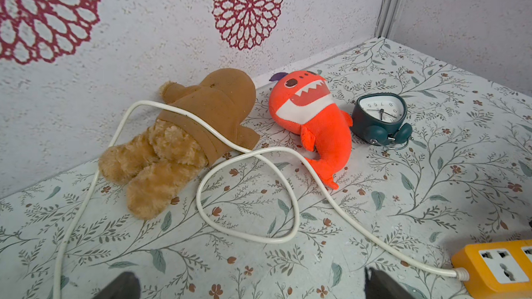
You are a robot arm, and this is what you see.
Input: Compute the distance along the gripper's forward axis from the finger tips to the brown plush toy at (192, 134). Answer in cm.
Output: 26.9 cm.
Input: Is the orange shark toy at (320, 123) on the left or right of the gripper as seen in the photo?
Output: Right.
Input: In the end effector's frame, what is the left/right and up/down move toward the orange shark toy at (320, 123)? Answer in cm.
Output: Right: 10.0 cm, down: 6.3 cm.
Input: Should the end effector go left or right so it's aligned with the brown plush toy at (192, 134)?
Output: Left.
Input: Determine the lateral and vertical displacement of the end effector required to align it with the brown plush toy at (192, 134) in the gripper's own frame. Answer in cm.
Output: Left: 10.0 cm, down: 6.3 cm.
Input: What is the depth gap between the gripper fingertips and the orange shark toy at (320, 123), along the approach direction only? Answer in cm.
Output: 31.2 cm.
